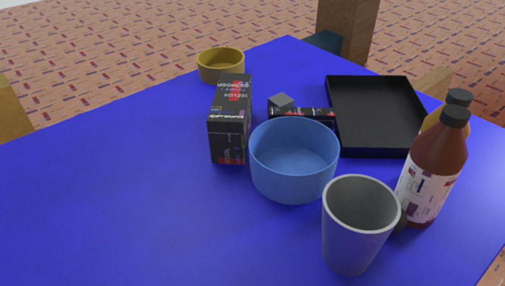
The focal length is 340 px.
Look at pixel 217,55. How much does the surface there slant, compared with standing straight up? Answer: About 3 deg
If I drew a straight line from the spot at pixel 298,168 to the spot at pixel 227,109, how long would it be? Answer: About 0.157 m
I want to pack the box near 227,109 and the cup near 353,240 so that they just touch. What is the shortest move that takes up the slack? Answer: About 0.181 m
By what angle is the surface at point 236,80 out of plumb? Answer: About 90 deg
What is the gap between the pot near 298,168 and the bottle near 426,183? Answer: About 0.090 m
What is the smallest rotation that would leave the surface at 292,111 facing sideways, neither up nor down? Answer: About 90 deg
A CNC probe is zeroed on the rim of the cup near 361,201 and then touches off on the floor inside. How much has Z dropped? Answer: About 0.108 m
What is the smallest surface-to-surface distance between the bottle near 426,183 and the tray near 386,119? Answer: About 0.083 m
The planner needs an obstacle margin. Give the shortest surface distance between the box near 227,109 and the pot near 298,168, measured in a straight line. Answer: About 0.011 m
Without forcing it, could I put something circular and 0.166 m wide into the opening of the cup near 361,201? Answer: No
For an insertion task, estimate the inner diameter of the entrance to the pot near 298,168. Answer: About 0.139 m
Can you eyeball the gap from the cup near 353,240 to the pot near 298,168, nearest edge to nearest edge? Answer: About 0.055 m
